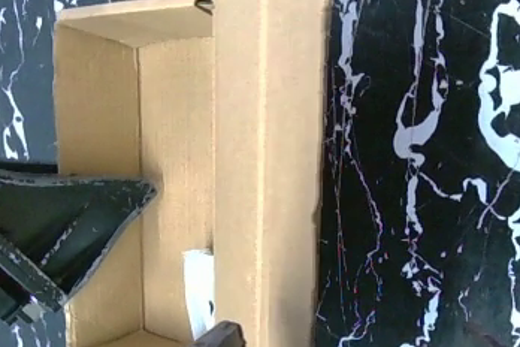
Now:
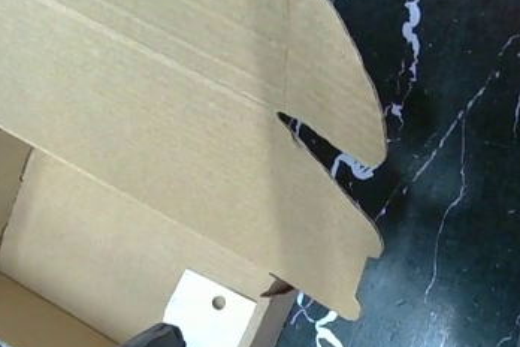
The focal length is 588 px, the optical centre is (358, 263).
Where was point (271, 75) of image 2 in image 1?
out of view
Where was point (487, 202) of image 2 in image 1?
out of view
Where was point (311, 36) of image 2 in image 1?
out of view
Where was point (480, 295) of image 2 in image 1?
out of view
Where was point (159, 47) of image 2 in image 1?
out of view
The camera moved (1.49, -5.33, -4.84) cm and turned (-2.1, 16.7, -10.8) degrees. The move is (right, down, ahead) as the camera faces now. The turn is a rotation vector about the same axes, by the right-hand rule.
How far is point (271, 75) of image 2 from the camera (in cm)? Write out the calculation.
Match in image 1: out of view, so can't triangulate
Depth by eye ≈ 16.7 cm
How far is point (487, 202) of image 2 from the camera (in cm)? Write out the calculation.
Match in image 1: out of view, so can't triangulate
Depth by eye ≈ 27.8 cm
